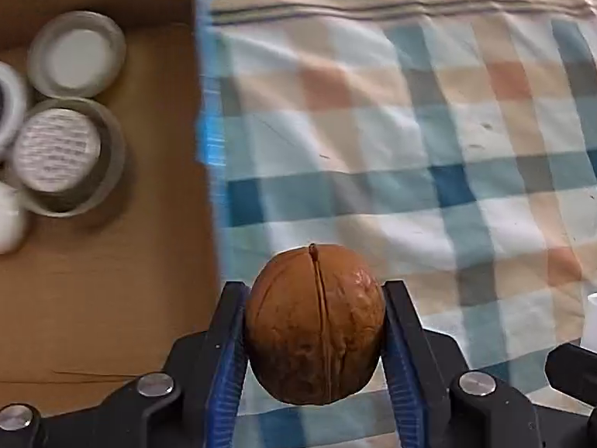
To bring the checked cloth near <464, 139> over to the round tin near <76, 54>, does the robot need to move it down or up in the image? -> up
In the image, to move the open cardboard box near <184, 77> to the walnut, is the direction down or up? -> down
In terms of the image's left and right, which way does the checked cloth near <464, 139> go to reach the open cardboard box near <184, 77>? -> left
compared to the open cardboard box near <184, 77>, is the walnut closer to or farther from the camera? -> closer
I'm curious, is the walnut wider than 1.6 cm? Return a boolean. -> true
